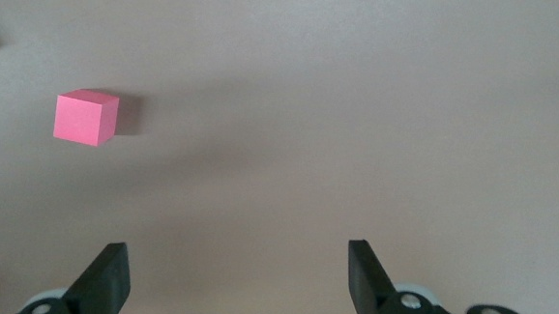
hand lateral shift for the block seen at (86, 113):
222 mm to the left
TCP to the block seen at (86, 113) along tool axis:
337 mm
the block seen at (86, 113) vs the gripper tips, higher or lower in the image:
higher
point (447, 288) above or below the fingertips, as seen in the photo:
below
